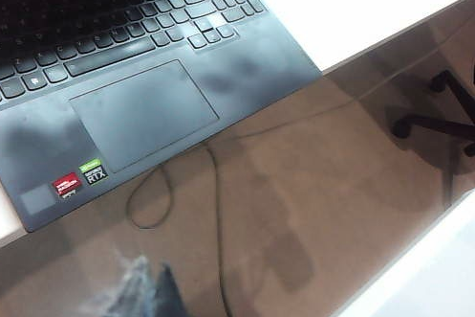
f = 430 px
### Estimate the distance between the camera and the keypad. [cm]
42.4

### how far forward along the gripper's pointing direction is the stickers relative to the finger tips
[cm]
19.7

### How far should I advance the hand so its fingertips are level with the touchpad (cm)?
27.5

